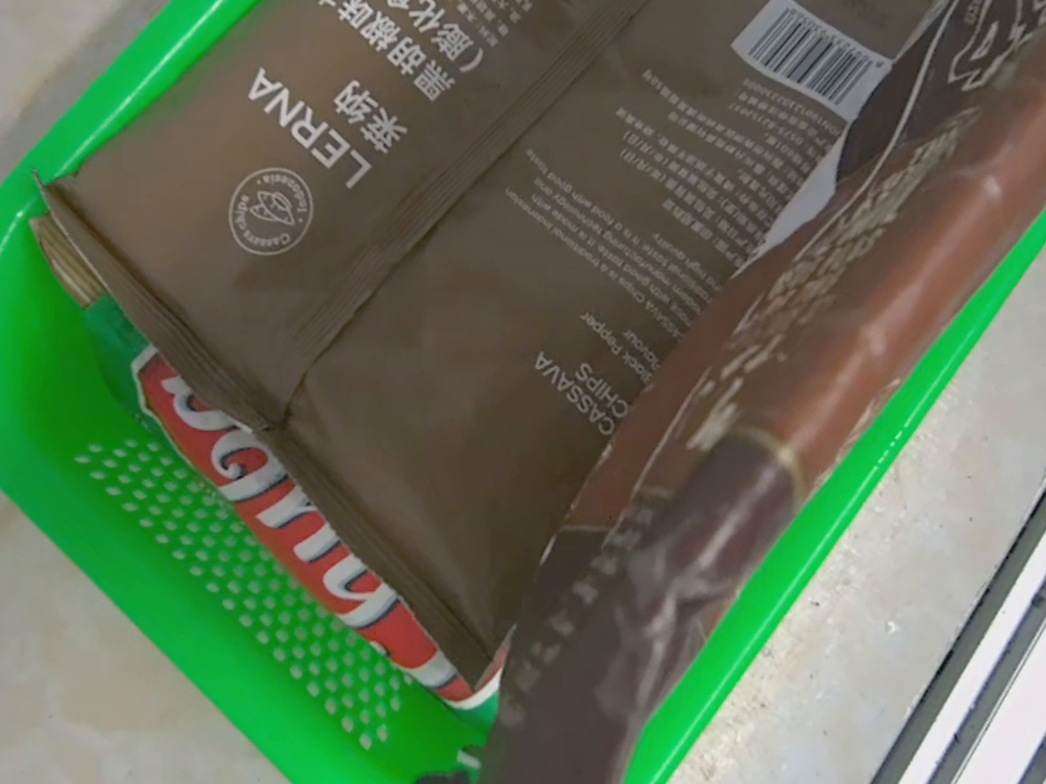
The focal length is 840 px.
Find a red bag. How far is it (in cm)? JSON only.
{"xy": [259, 491], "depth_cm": 24.4}
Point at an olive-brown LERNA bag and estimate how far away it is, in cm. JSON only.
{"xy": [520, 113], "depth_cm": 25.7}
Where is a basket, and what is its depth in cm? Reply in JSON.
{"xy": [24, 361], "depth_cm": 26.8}
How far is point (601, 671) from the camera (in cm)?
7.7
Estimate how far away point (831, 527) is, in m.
0.26
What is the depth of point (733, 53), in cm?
27.3
